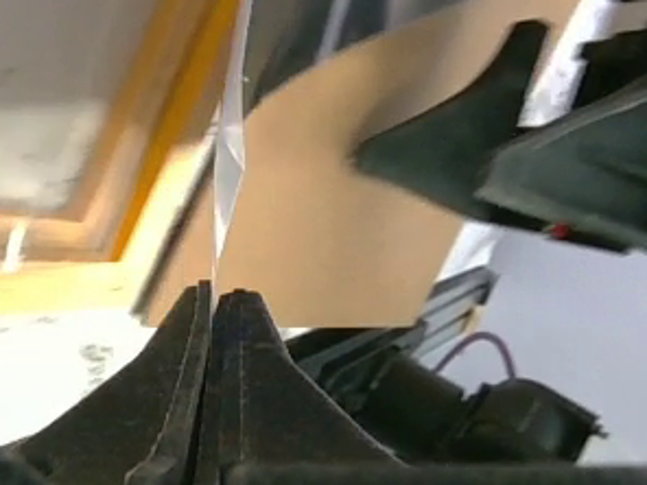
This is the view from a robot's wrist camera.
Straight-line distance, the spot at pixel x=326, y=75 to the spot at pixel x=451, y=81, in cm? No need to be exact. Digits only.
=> 15
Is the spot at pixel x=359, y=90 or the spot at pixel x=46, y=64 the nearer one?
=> spot at pixel x=46, y=64
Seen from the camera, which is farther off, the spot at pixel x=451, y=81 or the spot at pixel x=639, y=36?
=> spot at pixel x=451, y=81
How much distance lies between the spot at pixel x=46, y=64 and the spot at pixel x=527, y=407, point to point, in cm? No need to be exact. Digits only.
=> 44
